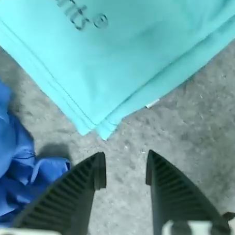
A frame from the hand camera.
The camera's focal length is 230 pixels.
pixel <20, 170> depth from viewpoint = 23.3 cm.
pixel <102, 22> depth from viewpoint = 19.3 cm.
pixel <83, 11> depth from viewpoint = 19.2 cm.
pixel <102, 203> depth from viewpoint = 25.1 cm.
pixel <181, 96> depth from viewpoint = 21.5 cm.
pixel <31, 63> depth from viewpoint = 20.9 cm.
